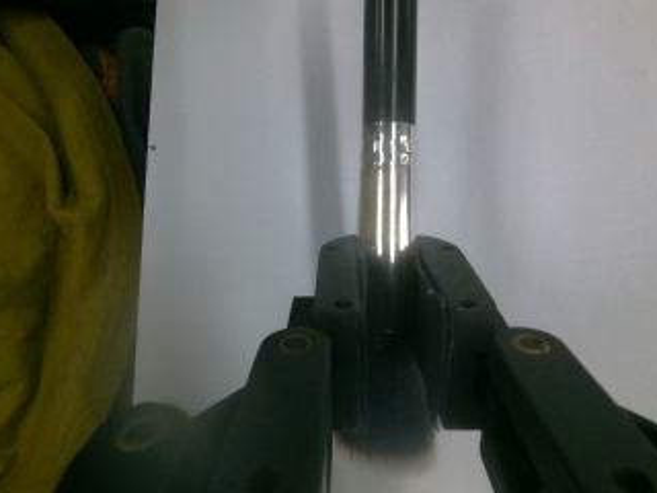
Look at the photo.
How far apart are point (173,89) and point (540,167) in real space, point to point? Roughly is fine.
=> Around 6 in, point to point.
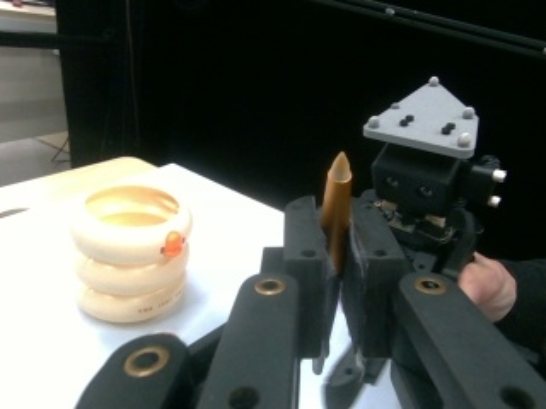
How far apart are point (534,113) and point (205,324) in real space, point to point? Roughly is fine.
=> Around 30 in, point to point.
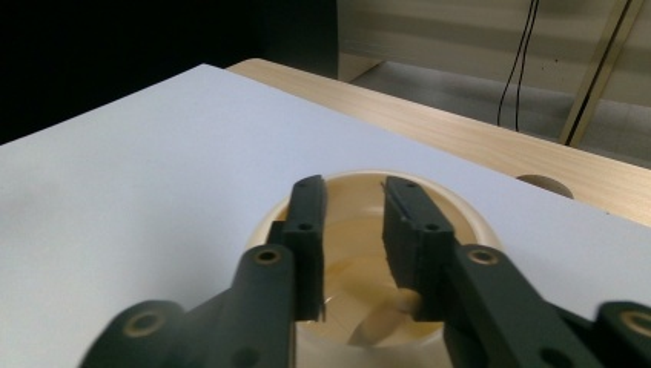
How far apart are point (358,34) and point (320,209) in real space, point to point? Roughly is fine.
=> Around 67 in, point to point.
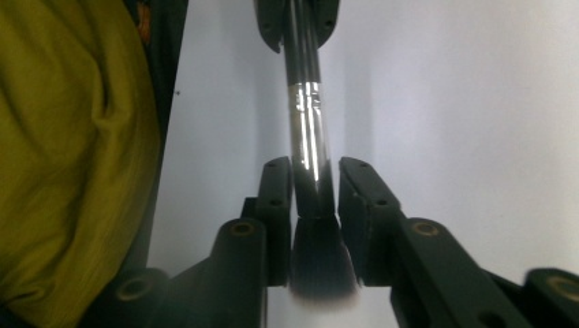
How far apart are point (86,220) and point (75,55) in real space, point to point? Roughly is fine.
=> Around 5 in, point to point.
